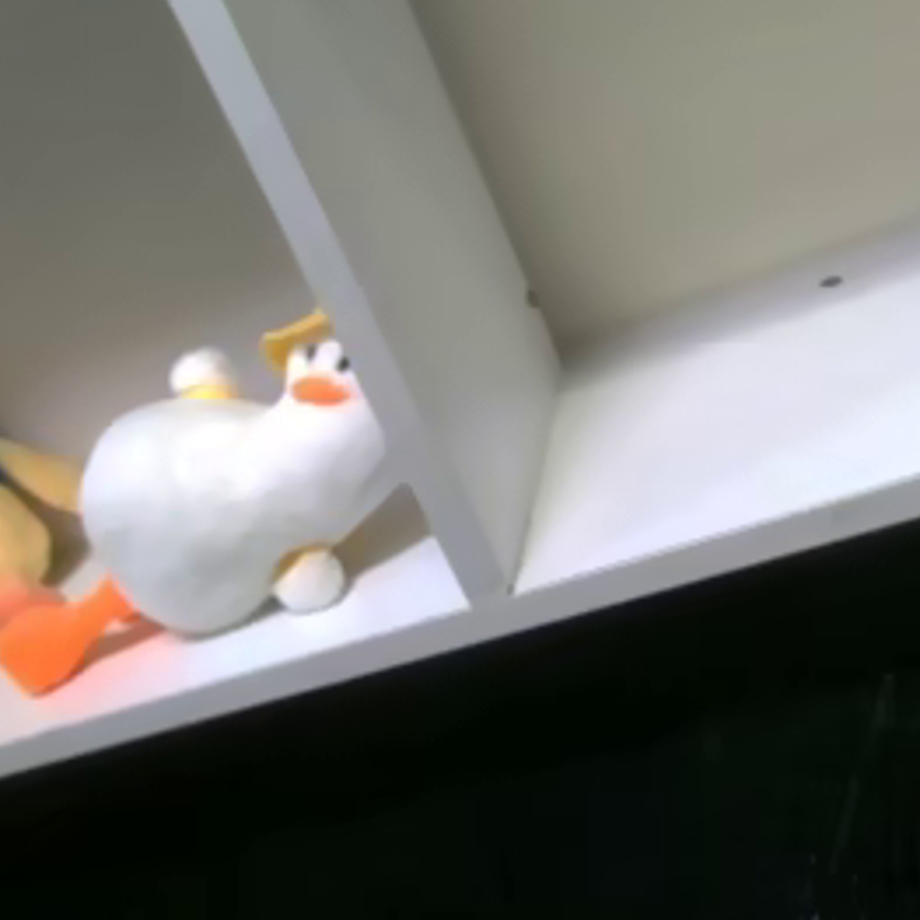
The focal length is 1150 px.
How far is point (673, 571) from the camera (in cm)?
31.0
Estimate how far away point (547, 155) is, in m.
0.445
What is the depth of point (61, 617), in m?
0.387
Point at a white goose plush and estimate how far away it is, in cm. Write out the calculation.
Position in the image: (232, 484)
Endpoints: (144, 407), (218, 629)
Apparent size = sqrt((218 - 144)^2 + (629 - 407)^2) = 234 px
Actual size ≈ 7.4 cm
Distance = focal length * actual size / apparent size = 1150 * 7.4 / 234 = 36.4 cm
